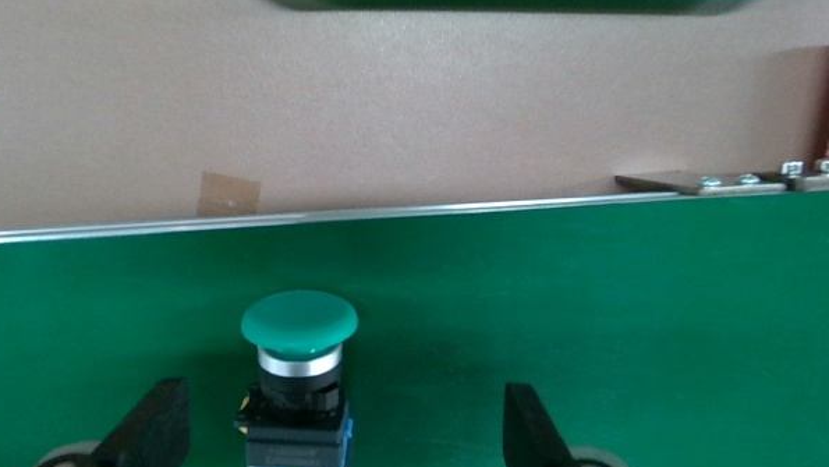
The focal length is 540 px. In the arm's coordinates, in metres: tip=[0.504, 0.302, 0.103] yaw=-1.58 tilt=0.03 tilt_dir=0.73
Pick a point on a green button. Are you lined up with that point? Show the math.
Green button: pixel (294, 324)
Spot straight below the gripper: (358, 348)
Error right in the picture: about -0.019 m
Error up in the picture: about 0.018 m
Picture right, in the arm's axes = (cos(yaw), sin(yaw)) = (cos(-1.58), sin(-1.58)) = (-0.009, -1.000)
Picture up, in the arm's axes = (-sin(yaw), cos(yaw)) = (1.000, -0.009)
Move = error right * picture right + error up * picture up = -0.019 * (-0.009, -1.000) + 0.018 * (1.000, -0.009) = (0.018, 0.019) m
Goal = tip + move = (0.504, 0.302) + (0.018, 0.019) = (0.522, 0.321) m
Length of the move = sqrt(0.018^2 + 0.019^2) = 0.026 m
Lined up (within 0.02 m)? 0.026 >= 0.02, so no
